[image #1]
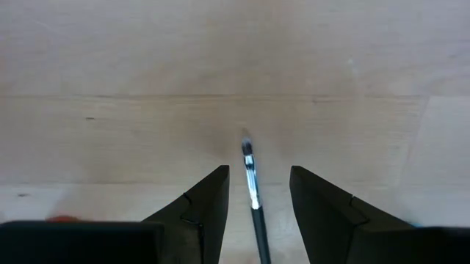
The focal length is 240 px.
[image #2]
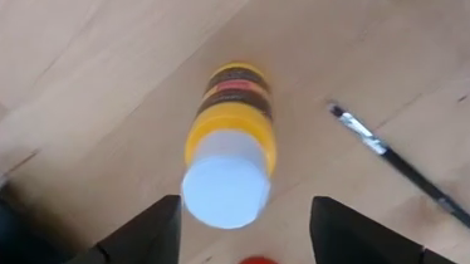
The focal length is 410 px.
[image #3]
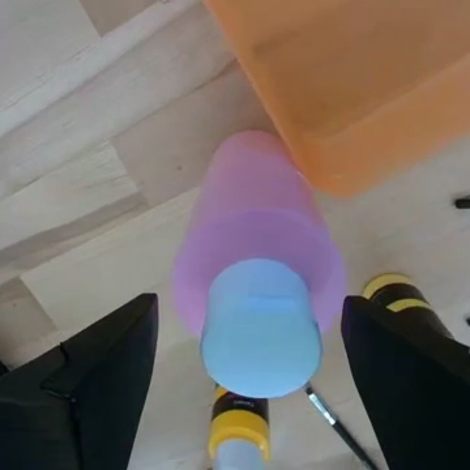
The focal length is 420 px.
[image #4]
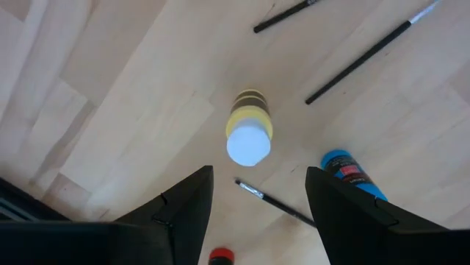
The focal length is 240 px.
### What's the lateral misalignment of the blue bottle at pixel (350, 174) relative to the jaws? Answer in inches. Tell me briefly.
Maybe 3 inches to the right.

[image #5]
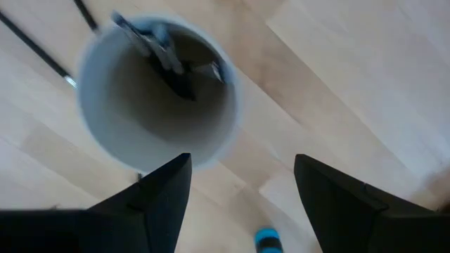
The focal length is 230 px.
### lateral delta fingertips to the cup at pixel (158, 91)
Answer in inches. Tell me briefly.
Close to 3 inches to the left.

